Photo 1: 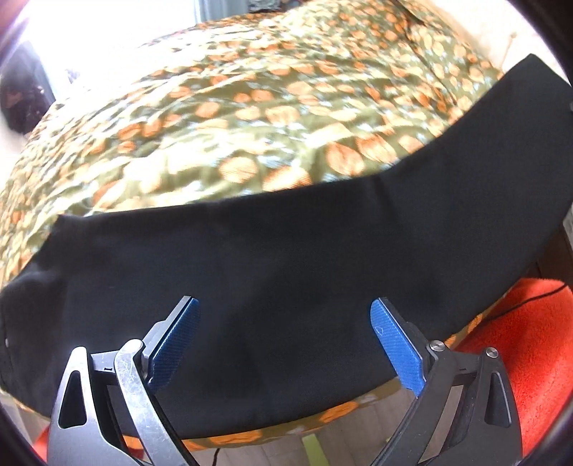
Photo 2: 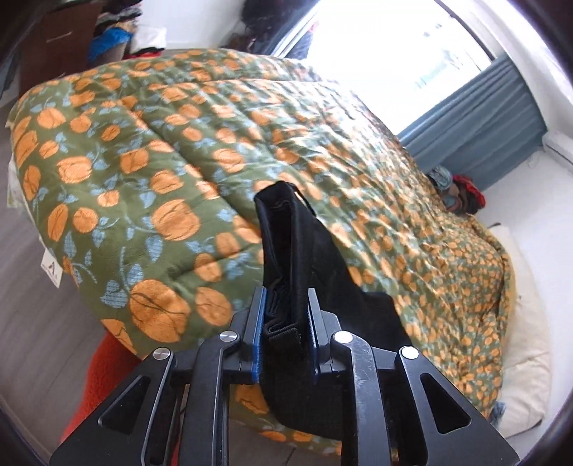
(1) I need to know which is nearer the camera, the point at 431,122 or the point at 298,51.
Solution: The point at 431,122.
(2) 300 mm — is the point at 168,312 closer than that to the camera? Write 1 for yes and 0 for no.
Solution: 1
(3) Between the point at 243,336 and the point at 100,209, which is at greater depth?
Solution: The point at 100,209.
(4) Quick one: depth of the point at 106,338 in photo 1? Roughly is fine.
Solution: 147 mm.
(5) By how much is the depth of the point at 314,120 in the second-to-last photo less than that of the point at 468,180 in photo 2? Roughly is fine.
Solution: 1468 mm.
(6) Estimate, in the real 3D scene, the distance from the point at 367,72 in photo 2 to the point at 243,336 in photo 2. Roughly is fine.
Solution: 2829 mm.
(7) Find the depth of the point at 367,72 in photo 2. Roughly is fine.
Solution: 1874 mm.
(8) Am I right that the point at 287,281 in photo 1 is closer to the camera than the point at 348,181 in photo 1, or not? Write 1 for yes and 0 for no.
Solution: 1
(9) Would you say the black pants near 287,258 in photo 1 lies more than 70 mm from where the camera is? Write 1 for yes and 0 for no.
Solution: 1
